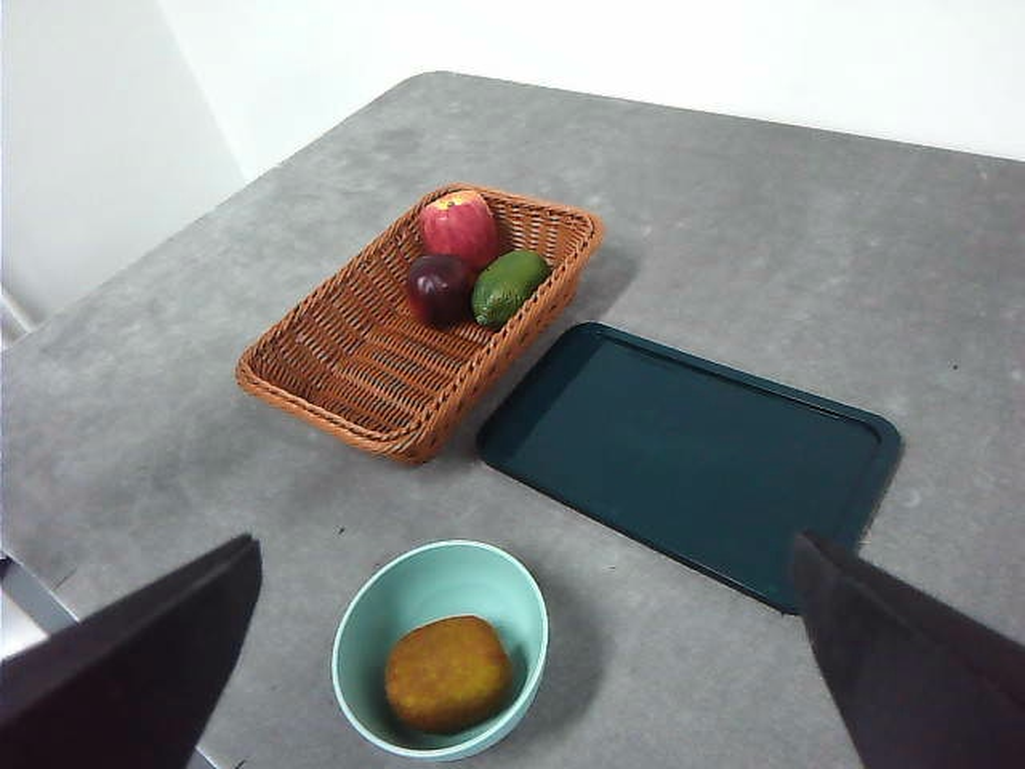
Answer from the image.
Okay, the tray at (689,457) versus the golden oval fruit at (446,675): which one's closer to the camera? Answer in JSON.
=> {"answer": "golden oval fruit"}
